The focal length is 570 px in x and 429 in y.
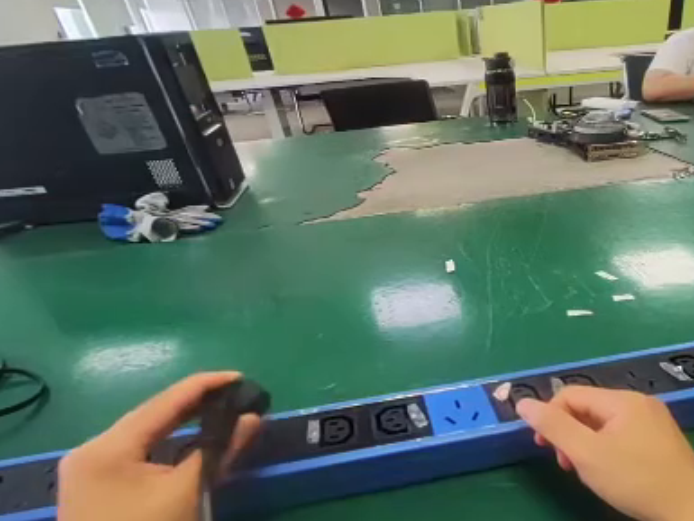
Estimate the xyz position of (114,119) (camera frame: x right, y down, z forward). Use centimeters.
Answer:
(-36.6, -30.6, 99.6)

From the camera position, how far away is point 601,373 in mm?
383

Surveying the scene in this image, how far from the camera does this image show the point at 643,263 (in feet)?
1.965

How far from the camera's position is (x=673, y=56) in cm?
157.8

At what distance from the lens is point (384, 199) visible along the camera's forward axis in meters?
0.994

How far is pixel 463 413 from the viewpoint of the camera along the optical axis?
14.66 inches

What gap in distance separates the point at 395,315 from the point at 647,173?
0.655 metres

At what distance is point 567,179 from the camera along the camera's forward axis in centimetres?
94.3

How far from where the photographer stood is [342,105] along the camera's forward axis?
2143mm

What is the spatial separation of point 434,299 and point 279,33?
452.0 centimetres

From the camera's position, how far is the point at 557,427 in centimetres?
30.7

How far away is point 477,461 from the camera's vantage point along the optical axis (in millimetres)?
360

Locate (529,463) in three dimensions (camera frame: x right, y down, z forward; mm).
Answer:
(120, 174, 358)

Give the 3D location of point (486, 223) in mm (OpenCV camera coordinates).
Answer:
(205, -72, 800)
